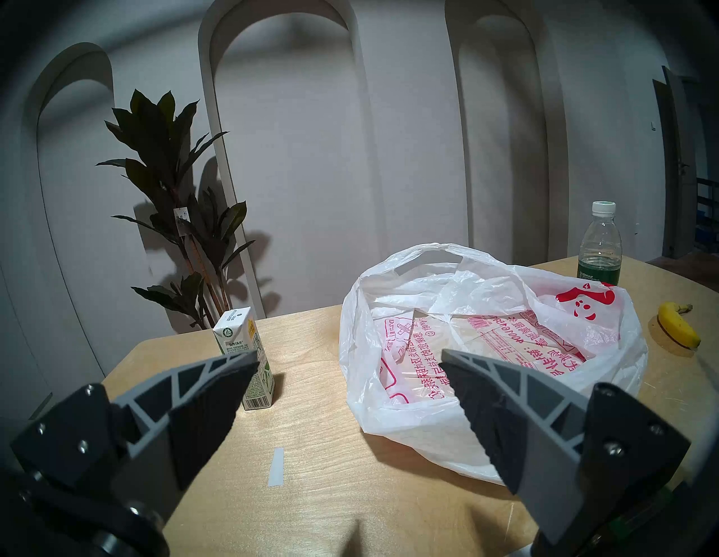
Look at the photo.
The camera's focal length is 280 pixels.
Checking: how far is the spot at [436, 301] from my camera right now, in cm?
48.0
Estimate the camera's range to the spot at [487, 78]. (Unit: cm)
153.5
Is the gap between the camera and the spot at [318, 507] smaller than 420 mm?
yep
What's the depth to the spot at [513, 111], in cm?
162.1
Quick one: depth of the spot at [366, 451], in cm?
25.7
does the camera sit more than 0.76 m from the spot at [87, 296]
yep
